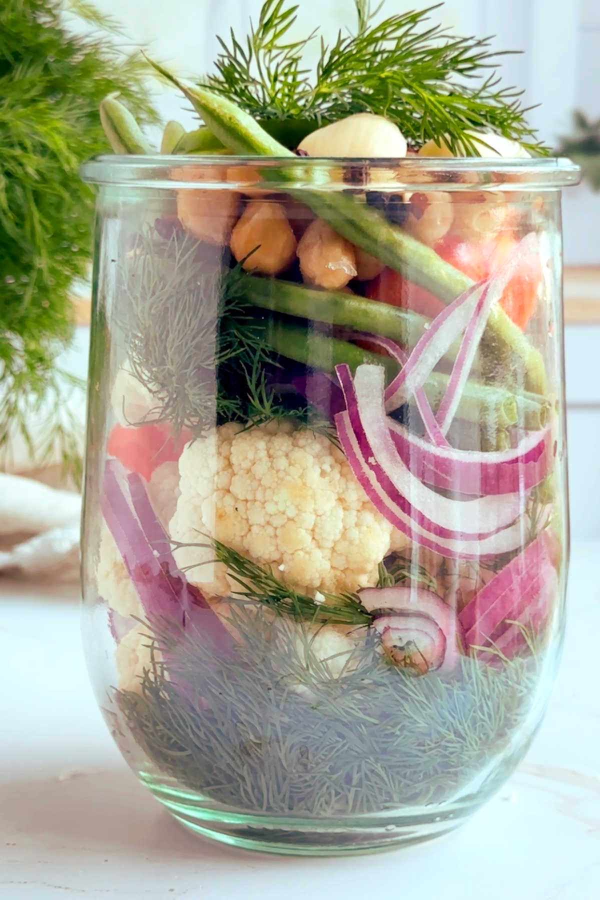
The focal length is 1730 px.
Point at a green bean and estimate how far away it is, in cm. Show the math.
Position in the image: (369, 230)
Edge pixels: (153, 63), (544, 371)
Size in the image = sqrt((544 - 153)**2 + (371 - 63)**2) = 498 px
Actual size ~ 10.2 cm
Distance = focal length * actual size / size in the image = 1730 * 10.2 / 498 = 35.4 cm
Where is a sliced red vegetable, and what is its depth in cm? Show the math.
Position in the image: (398, 514)
Edge pixels: (335, 426), (494, 555)
Size in the image = sqrt((494 - 335)**2 + (555 - 426)**2) = 205 px
Actual size ~ 4.2 cm
Distance = focal length * actual size / size in the image = 1730 * 4.2 / 205 = 35.4 cm
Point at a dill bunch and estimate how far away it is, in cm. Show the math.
Position in the image: (320, 724)
Edge pixels: (119, 713), (532, 724)
Size in the image = sqrt((532 - 119)**2 + (724 - 713)**2) = 413 px
Actual size ~ 8.8 cm
Distance = focal length * actual size / size in the image = 1730 * 8.8 / 413 = 36.9 cm
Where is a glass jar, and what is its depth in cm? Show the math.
Position in the image: (326, 486)
Edge pixels: (315, 853), (331, 162)
Size in the image = sqrt((331 - 315)**2 + (853 - 162)**2) = 691 px
Actual size ~ 14.4 cm
Distance = focal length * actual size / size in the image = 1730 * 14.4 / 691 = 36.1 cm
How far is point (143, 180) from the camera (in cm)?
36.2
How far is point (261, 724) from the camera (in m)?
0.366
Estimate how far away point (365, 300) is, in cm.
35.1
